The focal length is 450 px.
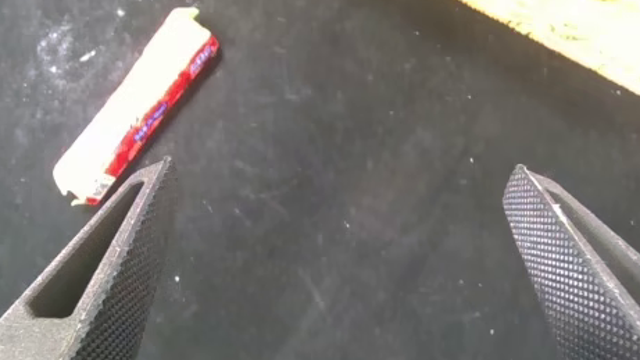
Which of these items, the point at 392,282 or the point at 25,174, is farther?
the point at 25,174

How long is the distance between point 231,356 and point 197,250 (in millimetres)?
64

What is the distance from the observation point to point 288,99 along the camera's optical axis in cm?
27.0

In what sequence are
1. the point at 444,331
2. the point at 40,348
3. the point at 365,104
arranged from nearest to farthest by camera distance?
1. the point at 40,348
2. the point at 444,331
3. the point at 365,104

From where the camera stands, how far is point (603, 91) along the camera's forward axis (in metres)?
0.244

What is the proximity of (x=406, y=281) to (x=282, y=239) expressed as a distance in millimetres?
73

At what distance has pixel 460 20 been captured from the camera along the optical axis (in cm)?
26.1

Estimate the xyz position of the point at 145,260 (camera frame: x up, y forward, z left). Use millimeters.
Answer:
(-19, 102, 40)

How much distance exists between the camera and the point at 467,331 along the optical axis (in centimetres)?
23.6

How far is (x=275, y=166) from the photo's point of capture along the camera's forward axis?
0.265 metres

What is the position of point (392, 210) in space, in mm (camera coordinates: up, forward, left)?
(-17, 251, -40)

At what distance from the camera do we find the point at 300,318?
25.0 centimetres

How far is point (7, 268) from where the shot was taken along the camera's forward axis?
283 mm

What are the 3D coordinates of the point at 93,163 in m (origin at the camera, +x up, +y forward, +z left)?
(0.010, 0.265, 0.135)

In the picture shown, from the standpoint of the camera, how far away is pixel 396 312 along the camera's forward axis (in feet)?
0.798

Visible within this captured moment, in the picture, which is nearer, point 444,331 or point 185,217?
point 444,331

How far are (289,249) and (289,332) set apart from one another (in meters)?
0.047

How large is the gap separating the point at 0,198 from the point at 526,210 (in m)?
0.317

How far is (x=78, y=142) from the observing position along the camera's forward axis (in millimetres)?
271

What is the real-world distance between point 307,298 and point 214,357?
6.5 cm

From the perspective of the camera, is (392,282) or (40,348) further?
(392,282)

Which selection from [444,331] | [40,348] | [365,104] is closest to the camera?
[40,348]

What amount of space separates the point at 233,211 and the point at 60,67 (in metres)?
0.157
